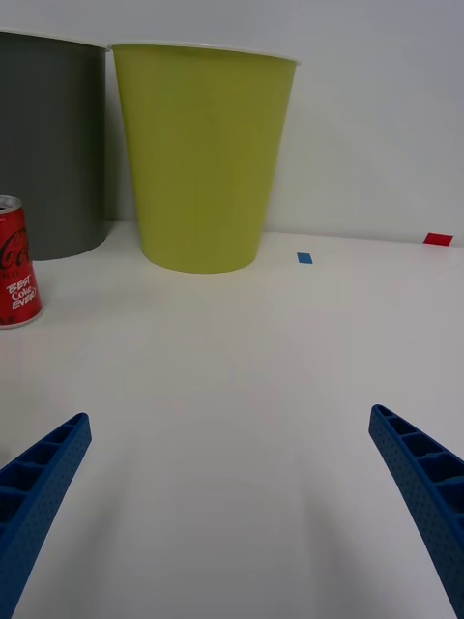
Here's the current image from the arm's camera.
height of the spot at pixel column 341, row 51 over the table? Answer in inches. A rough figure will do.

Approx. 10 in.

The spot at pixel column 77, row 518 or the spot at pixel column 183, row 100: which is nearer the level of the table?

The spot at pixel column 77, row 518.

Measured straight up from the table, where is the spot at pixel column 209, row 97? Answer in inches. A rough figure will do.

Approx. 7 in.

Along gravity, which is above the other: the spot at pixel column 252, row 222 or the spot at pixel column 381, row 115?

The spot at pixel column 381, row 115.

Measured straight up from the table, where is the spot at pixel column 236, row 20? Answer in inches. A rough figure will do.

Approx. 11 in.

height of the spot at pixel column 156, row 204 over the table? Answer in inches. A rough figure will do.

Approx. 3 in.

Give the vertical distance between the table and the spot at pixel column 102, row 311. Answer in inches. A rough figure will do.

Approx. 0 in.

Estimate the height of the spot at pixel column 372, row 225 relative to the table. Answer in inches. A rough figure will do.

Approx. 1 in.

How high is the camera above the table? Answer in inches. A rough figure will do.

Approx. 8 in.

